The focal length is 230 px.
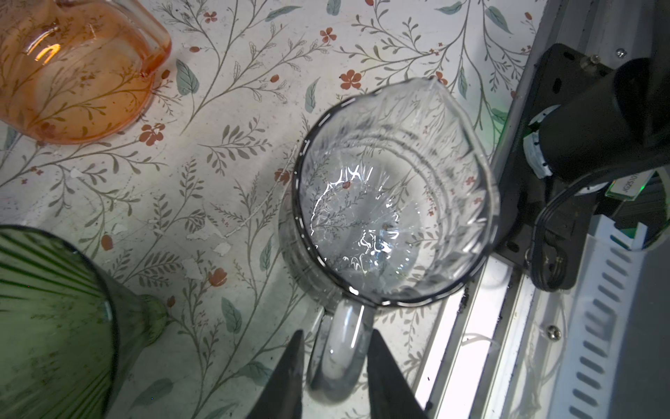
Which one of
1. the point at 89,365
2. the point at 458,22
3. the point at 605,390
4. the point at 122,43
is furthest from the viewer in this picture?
the point at 458,22

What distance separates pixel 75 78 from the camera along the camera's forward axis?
18.5 cm

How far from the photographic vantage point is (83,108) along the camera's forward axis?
0.593 feet

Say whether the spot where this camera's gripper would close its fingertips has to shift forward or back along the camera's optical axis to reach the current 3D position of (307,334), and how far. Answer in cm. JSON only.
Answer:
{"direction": "forward", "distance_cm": 6.7}

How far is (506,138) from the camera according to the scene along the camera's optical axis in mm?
202

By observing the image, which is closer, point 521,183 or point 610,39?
point 521,183

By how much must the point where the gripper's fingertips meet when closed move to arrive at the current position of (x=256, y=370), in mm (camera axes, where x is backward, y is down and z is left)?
(-60, 48, 51)

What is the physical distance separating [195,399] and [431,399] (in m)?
0.155

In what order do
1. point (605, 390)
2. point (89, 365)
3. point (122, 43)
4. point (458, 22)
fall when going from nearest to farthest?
point (89, 365)
point (605, 390)
point (122, 43)
point (458, 22)

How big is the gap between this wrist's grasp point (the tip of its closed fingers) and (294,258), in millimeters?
83

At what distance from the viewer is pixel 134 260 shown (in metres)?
0.162

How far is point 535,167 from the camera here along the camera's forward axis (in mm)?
184

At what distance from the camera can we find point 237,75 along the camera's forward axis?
7.71 inches

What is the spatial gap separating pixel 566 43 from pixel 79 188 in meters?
0.435

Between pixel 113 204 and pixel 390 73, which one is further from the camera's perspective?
pixel 390 73

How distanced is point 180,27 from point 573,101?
0.312m

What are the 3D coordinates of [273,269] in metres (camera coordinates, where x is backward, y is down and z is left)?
(-0.168, 0.040, 0.044)

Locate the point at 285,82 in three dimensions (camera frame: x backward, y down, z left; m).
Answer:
(-0.198, -0.100, 0.041)

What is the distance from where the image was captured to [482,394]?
16.2 cm

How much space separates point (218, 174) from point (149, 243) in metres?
0.065

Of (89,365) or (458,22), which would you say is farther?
(458,22)

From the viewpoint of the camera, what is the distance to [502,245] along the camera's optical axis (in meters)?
0.176

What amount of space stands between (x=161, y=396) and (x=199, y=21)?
268mm

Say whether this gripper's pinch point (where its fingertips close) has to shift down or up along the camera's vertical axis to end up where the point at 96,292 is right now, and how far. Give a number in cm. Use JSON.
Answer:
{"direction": "up", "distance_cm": 2.3}

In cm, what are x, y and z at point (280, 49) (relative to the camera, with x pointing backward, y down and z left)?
(-20.3, -12.9, 4.7)

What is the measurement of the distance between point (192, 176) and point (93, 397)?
0.132 metres

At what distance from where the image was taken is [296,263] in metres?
0.169
